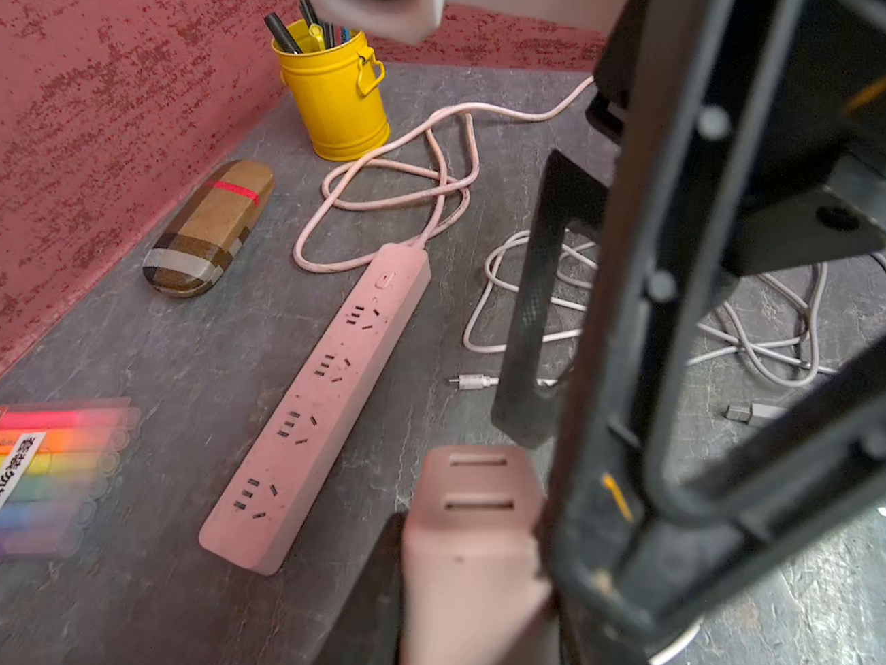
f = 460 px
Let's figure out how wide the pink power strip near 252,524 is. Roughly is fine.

2in

